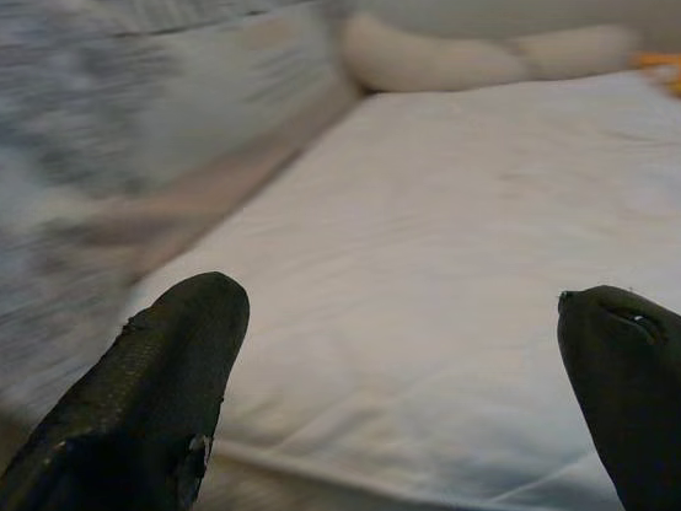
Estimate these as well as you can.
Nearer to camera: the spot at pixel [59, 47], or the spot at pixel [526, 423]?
The spot at pixel [526, 423]
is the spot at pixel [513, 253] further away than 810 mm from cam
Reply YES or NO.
NO
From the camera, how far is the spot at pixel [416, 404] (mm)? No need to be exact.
Approximately 403 mm
